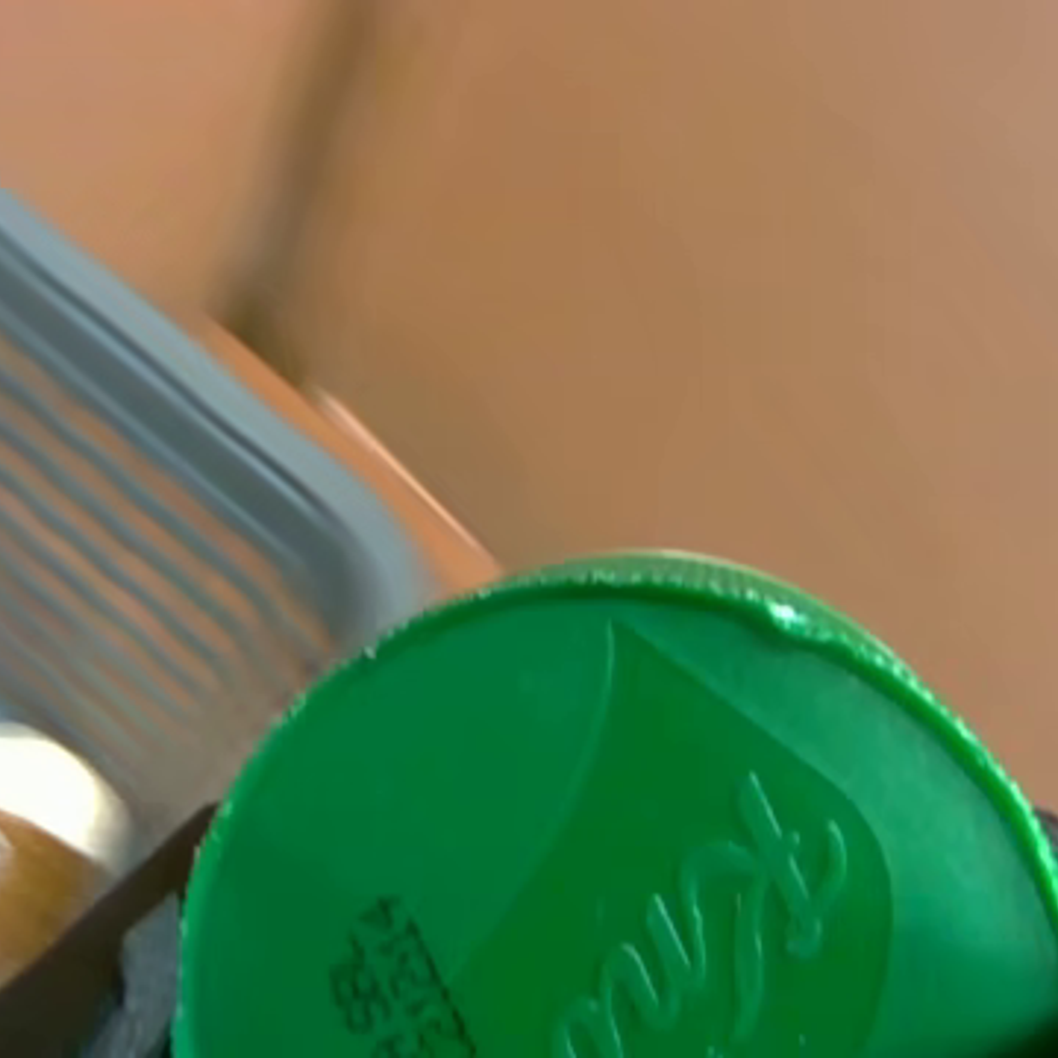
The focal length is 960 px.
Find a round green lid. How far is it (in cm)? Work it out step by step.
Position in the image: (618, 827)
Edge pixels: (224, 806), (1027, 806)
Apparent size = 1027 - 224 = 803 px
Actual size: about 5.8 cm
Depth = focal length * actual size / apparent size = 960 * 5.8 / 803 = 6.9 cm
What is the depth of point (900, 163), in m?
0.49
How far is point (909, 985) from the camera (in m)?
0.07
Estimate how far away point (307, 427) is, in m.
0.75
